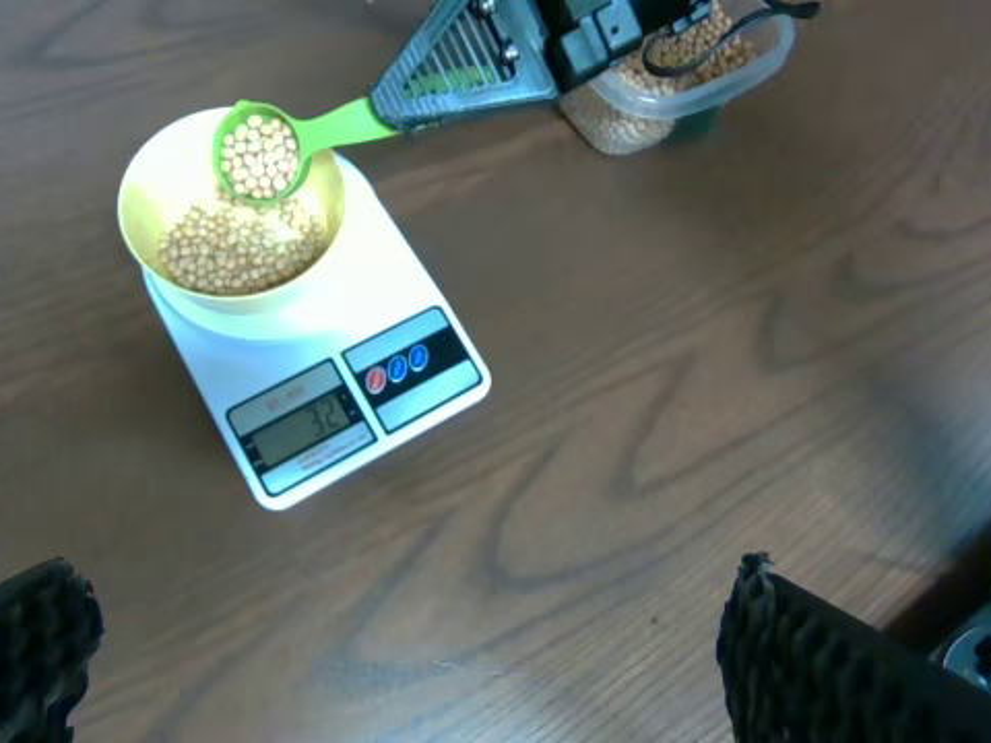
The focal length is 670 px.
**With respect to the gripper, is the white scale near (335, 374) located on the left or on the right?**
left

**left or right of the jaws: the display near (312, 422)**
left

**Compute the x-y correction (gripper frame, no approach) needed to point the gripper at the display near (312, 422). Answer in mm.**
left: 58 mm, then down: 118 mm

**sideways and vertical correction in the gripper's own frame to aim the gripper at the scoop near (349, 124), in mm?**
left: 30 mm, then up: 39 mm

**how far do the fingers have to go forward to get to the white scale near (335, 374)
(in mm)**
273 mm

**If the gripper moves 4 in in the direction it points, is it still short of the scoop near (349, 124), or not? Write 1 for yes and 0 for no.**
1

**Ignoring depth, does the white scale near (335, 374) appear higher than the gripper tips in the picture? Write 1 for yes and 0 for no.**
1

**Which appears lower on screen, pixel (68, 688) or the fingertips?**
pixel (68, 688)

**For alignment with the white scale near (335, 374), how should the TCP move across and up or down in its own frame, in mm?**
left: 46 mm, then down: 98 mm

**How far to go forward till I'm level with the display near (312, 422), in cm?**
25.3 cm

